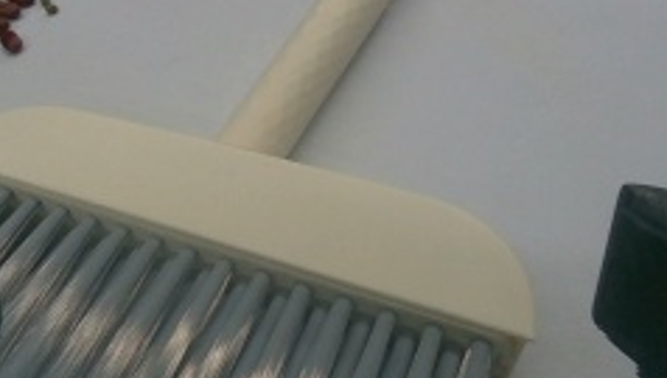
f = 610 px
The brush at (248, 211) appears at a camera distance of 14.4 cm.
Between pixel (455, 200) and pixel (315, 320), the object deeper in the scene is pixel (455, 200).
Depth comparison of pixel (200, 23) and pixel (533, 172): the farther is pixel (200, 23).
Of the pair pixel (404, 245) and pixel (135, 74), the one farther out is pixel (135, 74).
The photo places pixel (531, 365) at a depth of 14.2 cm.
As the crow flies, pixel (531, 365) to the brush at (248, 211) is 7.3 cm.
